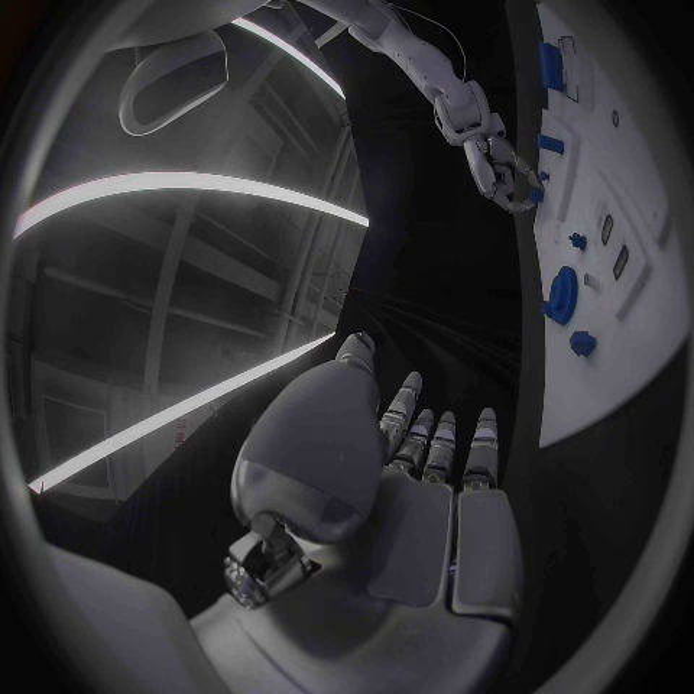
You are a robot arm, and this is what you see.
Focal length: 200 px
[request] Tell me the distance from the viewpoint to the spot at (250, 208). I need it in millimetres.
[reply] 2009
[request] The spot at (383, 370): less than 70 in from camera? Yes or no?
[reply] Yes.
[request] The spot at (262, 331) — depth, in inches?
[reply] 98.4
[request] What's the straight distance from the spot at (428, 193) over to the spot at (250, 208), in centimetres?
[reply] 200.7
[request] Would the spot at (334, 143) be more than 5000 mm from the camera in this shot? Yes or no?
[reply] No.
